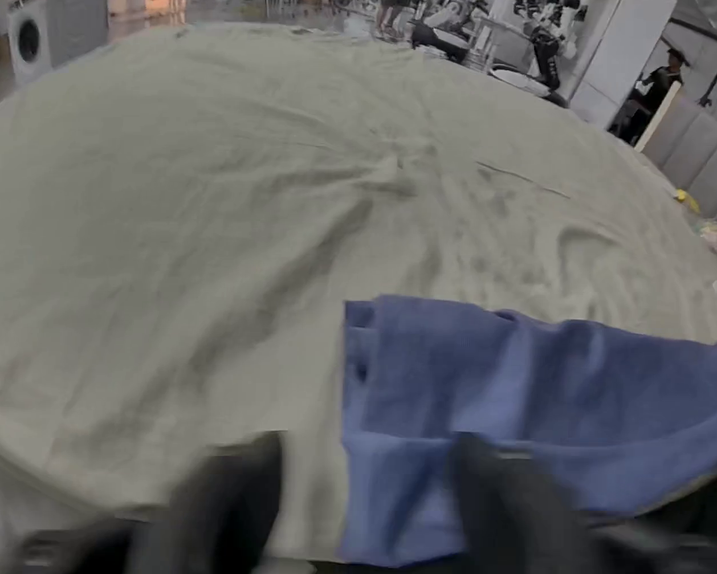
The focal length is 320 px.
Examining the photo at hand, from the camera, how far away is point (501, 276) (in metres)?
0.226

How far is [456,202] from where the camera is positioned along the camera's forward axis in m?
0.273

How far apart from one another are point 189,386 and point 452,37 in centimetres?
424.2

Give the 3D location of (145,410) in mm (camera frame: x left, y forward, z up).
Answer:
(100, 124, -57)

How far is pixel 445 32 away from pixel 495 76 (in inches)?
55.31

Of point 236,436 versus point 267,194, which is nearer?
point 236,436

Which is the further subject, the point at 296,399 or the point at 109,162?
the point at 109,162

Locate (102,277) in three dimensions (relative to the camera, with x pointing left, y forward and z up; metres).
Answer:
(0.158, 0.161, 0.006)

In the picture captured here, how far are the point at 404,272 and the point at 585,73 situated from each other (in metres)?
3.882

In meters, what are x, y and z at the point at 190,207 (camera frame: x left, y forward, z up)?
(0.120, 0.208, 0.057)

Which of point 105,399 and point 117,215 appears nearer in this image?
point 105,399

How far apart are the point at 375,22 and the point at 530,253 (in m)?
6.045

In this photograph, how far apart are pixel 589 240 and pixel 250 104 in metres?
0.418

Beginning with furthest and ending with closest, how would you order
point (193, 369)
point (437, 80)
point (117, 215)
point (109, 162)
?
point (437, 80) → point (109, 162) → point (117, 215) → point (193, 369)

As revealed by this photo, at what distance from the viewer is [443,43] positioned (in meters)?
2.951

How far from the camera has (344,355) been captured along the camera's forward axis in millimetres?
161

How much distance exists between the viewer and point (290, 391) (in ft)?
0.480

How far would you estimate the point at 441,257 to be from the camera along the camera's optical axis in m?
0.223

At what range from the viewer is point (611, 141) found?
0.807 m

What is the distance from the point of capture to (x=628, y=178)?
1.860ft

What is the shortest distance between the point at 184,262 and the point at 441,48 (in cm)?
406.2

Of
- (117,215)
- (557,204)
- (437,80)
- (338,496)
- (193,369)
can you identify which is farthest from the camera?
(437,80)

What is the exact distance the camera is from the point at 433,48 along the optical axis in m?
2.863
